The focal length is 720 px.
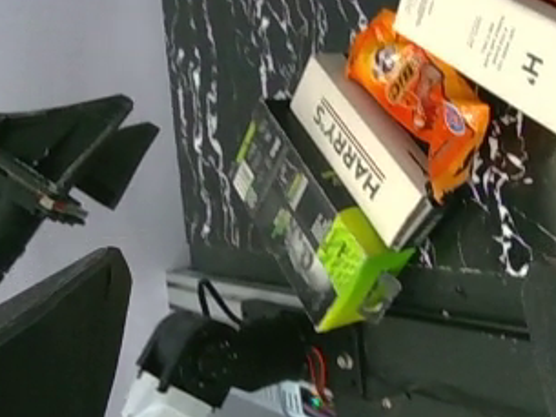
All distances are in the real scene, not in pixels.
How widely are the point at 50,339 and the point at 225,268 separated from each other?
28.45 inches

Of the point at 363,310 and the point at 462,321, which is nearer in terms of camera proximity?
the point at 462,321

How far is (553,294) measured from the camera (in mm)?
124

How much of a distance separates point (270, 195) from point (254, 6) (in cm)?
20.7

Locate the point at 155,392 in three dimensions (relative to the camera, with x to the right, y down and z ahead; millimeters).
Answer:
(-101, 153, 613)

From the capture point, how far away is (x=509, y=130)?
465 millimetres

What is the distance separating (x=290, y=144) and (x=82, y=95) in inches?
15.86

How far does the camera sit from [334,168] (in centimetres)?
57.4

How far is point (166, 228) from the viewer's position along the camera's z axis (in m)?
0.96

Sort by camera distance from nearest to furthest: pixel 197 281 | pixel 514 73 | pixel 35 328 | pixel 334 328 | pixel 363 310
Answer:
pixel 35 328, pixel 514 73, pixel 363 310, pixel 334 328, pixel 197 281

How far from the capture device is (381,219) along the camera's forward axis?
53.4 cm

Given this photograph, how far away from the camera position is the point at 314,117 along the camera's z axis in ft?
1.92

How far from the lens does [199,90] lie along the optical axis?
82.6 cm

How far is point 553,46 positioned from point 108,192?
357 mm

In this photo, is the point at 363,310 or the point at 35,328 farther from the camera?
the point at 363,310

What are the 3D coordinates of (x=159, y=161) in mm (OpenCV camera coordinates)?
(-154, -63, 946)

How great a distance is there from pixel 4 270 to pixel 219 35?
36.6 cm

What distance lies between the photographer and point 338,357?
654 millimetres

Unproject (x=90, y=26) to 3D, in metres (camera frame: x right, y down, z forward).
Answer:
(-0.232, -0.227, 0.892)

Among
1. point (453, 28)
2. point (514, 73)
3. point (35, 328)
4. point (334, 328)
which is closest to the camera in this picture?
point (35, 328)

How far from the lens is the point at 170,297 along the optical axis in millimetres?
959

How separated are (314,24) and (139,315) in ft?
1.60
